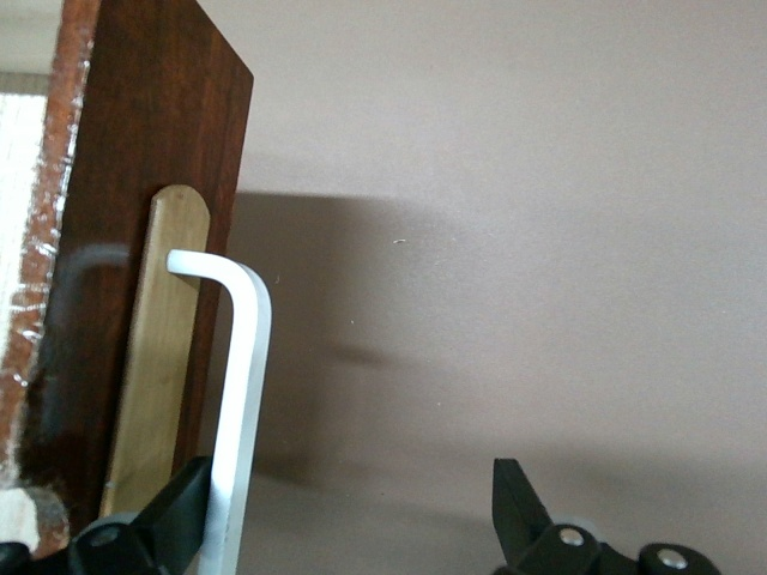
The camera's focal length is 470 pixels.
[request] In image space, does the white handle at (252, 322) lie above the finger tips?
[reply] Yes.
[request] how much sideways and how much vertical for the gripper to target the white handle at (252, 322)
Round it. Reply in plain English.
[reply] Lining the jaws up with the white handle at (252, 322) requires a translation of 1 inch to the left and 2 inches up.
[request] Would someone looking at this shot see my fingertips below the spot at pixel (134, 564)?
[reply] No.
